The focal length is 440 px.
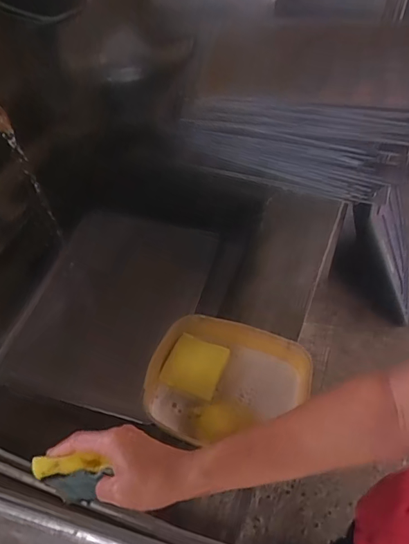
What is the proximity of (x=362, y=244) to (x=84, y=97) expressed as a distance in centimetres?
89.0

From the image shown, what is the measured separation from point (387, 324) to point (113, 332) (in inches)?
39.83

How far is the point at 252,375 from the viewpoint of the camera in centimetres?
61.5

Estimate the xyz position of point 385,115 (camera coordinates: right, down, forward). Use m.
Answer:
(0.326, -0.282, 0.787)

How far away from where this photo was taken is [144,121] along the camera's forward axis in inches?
40.02

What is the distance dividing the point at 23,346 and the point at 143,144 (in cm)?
54.0

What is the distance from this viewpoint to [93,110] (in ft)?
3.309

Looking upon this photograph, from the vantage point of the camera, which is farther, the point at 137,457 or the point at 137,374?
the point at 137,374

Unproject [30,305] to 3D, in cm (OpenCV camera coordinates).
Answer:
(-34.5, 6.7, 86.4)

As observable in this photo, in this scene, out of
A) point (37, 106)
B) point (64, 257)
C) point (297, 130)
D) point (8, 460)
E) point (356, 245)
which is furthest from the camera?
point (356, 245)

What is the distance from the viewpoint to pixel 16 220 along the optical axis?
86.9 centimetres

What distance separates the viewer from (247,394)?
596 millimetres

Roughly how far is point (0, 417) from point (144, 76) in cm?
73.2

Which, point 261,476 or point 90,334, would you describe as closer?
point 261,476

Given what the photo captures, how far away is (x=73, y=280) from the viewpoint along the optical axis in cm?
91.9

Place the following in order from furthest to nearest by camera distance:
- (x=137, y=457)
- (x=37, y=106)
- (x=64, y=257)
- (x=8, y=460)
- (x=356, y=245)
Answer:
(x=356, y=245)
(x=37, y=106)
(x=64, y=257)
(x=8, y=460)
(x=137, y=457)

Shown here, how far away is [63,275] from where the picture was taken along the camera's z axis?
2.987 ft

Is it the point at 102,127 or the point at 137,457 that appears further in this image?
the point at 102,127

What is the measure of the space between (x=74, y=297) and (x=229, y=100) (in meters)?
0.505

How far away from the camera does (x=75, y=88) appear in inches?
38.38

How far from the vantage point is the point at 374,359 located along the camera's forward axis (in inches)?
57.51

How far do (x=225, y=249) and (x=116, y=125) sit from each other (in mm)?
399

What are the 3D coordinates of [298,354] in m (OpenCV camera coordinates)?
(0.128, 0.112, 0.590)
